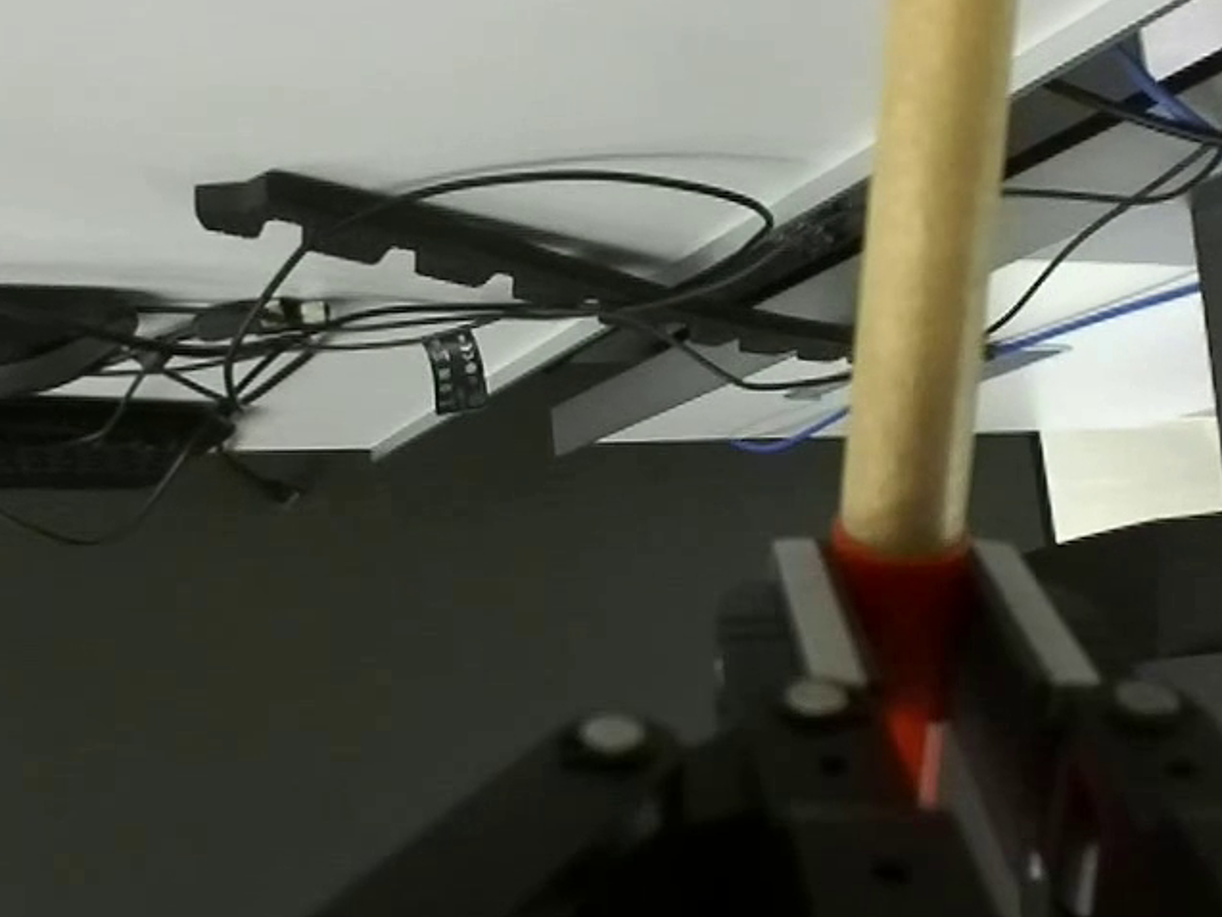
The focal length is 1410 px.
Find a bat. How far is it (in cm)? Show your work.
Pixel: (942, 202)
Opposite edges: (860, 277), (984, 289)
Size in pixels = √((984 - 860)² + (289 - 277)²) = 125 px
Actual size ≈ 1.3 cm
Depth = focal length · actual size / size in pixels = 1410 · 1.3 / 125 = 14.7 cm
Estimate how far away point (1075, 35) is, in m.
0.450
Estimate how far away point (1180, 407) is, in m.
1.273
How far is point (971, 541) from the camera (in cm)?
16.4
